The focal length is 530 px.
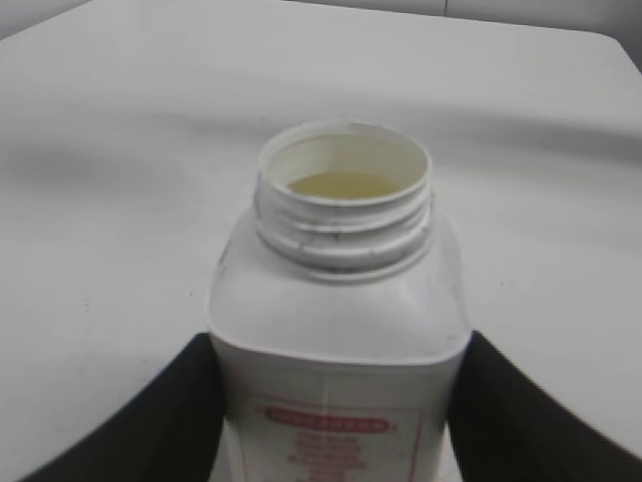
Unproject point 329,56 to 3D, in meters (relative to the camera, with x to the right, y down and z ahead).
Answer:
(0.008, -0.172, 0.491)

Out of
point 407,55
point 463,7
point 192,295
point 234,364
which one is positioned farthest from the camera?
point 463,7

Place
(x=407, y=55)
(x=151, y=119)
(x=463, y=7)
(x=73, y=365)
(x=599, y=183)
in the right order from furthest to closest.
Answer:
(x=463, y=7)
(x=407, y=55)
(x=151, y=119)
(x=599, y=183)
(x=73, y=365)

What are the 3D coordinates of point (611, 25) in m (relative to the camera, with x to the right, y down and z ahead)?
(0.319, -0.237, 0.578)

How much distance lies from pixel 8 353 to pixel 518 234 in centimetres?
24.8

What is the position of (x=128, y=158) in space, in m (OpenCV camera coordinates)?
(-0.122, -0.052, 0.337)

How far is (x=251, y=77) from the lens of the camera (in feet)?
1.468

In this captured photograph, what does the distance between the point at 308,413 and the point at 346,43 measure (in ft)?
1.551

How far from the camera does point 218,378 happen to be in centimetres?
11.3

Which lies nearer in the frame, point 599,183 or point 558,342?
point 558,342

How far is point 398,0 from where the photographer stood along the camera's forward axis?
60.9 cm

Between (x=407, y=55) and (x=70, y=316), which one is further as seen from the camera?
(x=407, y=55)

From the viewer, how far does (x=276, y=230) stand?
102 mm

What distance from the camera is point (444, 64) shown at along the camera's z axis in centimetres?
48.7

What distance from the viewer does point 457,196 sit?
31.6cm

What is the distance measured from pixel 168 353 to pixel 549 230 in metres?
0.208

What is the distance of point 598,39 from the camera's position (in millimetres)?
558

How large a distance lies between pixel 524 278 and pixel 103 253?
20.7cm

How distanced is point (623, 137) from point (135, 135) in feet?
1.136

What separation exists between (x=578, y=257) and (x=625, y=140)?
0.160m

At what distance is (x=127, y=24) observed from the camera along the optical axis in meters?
0.537

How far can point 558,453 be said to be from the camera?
7.6 cm
